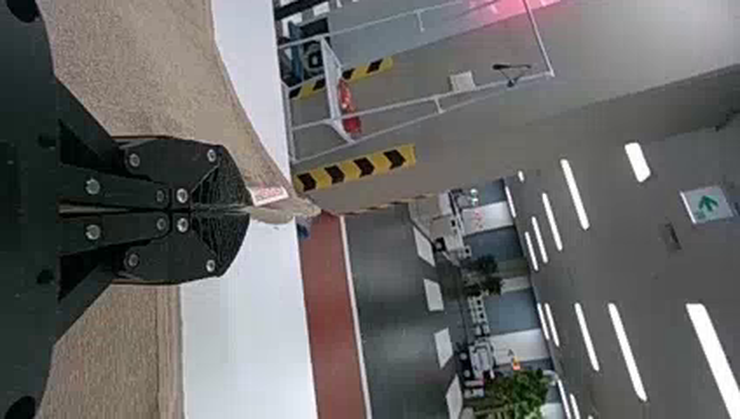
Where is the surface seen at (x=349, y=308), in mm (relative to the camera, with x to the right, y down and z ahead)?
(-204, 794, 3002)

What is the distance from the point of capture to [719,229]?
8.788 feet

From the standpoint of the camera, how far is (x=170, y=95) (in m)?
0.32

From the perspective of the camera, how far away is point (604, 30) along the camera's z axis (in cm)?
200.3

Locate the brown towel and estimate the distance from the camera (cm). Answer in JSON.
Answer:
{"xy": [131, 70], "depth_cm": 28.6}

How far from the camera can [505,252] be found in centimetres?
1248.0

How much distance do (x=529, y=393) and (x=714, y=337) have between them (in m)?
5.61

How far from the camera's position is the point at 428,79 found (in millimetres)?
2248

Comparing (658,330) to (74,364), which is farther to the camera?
(658,330)

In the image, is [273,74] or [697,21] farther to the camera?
[697,21]

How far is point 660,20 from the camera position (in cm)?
192.6

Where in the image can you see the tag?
(269, 192)

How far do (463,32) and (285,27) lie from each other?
125.2 cm

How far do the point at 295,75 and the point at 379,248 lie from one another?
2.20 meters

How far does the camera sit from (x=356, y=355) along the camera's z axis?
114.21 inches

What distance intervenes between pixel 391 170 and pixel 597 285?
511.8 centimetres

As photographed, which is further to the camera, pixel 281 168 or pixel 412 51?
pixel 412 51

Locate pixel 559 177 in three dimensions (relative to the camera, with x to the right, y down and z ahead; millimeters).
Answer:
(3273, -547, 6726)

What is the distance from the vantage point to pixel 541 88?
2.02 metres
